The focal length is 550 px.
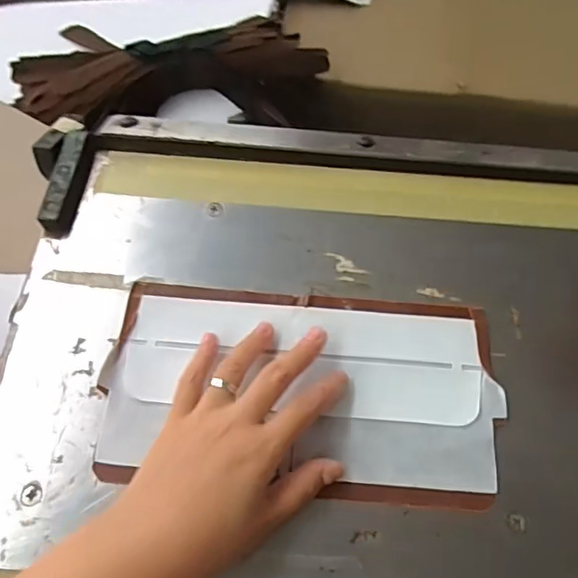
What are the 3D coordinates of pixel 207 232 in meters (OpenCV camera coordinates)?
(-0.058, -0.040, 0.391)

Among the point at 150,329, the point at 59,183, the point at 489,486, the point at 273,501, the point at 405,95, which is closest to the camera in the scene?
the point at 273,501

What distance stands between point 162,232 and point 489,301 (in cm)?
22.8

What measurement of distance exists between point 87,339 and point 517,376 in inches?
10.58

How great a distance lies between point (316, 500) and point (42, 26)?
64.1 cm

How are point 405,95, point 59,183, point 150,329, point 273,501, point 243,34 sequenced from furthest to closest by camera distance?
1. point 405,95
2. point 243,34
3. point 59,183
4. point 150,329
5. point 273,501

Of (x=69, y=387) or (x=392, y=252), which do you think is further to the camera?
(x=392, y=252)

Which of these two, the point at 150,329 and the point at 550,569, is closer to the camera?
the point at 550,569

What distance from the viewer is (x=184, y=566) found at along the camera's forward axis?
258mm

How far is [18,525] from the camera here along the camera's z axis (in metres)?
0.300

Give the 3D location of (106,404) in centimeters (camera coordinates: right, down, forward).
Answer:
(-10.8, 6.8, 32.8)

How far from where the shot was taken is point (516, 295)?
14.59 inches

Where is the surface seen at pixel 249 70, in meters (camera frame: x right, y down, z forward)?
(-0.042, -0.234, 0.594)

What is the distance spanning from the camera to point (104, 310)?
0.357 meters

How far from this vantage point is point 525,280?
0.377m

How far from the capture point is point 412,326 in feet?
1.172

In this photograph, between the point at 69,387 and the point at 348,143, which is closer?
the point at 69,387

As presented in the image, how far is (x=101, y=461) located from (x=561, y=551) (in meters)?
0.259

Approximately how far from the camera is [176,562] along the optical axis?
25.5 centimetres

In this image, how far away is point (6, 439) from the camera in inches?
12.59

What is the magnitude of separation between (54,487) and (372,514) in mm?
178

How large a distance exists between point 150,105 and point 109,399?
14.62 inches

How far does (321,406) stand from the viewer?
0.303m
